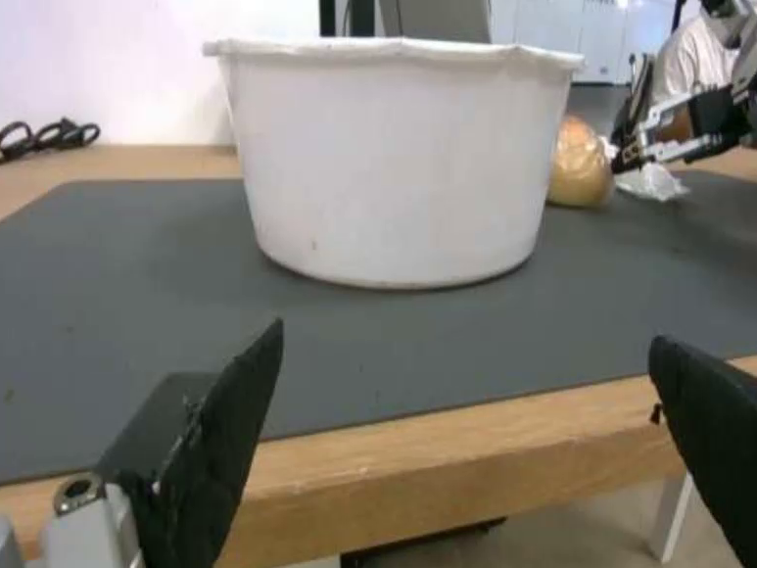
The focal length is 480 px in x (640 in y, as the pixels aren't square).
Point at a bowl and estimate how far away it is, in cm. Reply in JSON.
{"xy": [395, 162], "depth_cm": 23.7}
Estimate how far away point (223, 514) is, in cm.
9.5
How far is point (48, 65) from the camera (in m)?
0.639
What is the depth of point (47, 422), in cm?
17.2
